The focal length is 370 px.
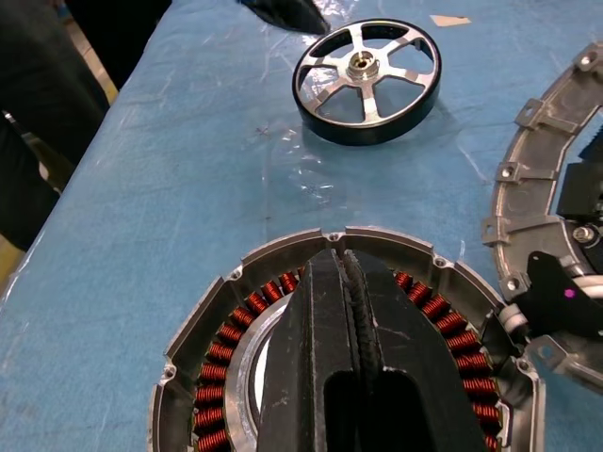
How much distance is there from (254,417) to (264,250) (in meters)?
0.055

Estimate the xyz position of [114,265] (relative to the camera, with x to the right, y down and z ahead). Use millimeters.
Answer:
(-88, 17, 178)

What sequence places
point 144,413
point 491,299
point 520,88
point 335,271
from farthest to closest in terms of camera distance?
point 520,88 > point 144,413 > point 491,299 > point 335,271

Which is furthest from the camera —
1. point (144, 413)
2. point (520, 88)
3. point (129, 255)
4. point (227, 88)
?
point (227, 88)

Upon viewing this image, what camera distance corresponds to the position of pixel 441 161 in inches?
7.14

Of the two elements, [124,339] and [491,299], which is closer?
[491,299]

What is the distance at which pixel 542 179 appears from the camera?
0.111m

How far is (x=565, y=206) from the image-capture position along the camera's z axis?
0.103 metres

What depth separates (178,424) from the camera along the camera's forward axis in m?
0.115

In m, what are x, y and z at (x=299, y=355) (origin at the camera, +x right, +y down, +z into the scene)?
(0.000, 0.021, 0.063)

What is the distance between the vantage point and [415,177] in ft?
0.585

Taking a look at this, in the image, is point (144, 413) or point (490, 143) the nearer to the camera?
point (144, 413)

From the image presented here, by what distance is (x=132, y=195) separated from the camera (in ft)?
0.693

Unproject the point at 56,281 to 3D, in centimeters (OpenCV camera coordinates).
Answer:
(-11.7, 2.5, 17.9)

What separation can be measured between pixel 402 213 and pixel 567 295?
80 millimetres

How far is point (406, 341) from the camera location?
63 millimetres

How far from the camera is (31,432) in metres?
0.133

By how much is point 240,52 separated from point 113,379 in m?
0.267

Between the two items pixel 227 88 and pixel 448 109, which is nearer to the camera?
pixel 448 109

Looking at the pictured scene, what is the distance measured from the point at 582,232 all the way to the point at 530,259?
1.4 centimetres

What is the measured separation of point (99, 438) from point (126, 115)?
0.224 m

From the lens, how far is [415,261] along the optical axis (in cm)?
12.6

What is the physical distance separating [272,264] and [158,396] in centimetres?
5.7
